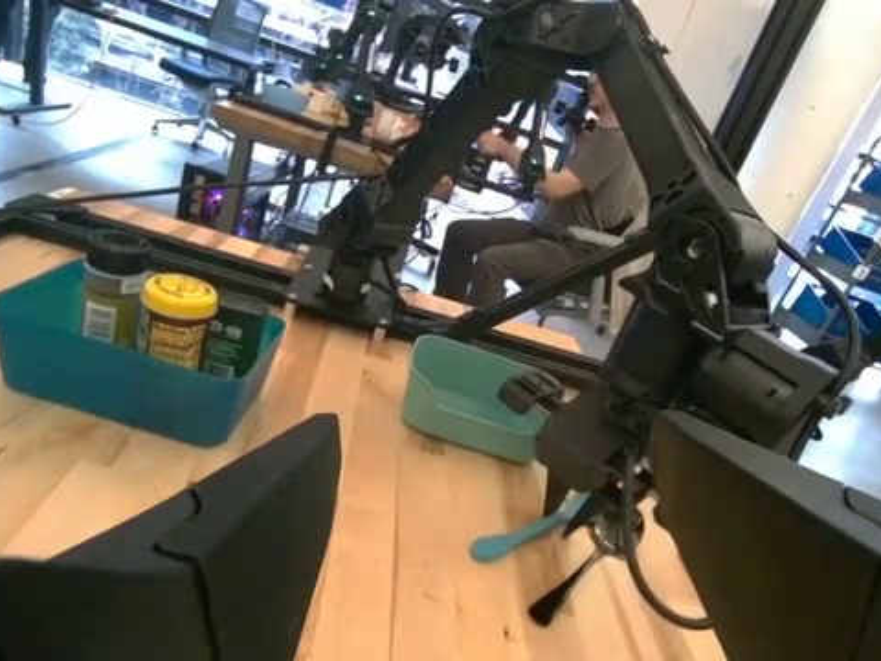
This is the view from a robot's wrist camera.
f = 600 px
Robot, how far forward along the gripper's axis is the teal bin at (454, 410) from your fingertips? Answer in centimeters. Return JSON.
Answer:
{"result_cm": 40.0}
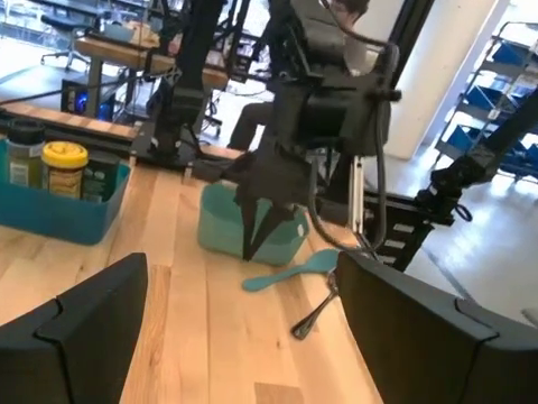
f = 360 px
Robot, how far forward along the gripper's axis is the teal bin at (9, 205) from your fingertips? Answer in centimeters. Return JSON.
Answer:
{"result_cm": 30.2}
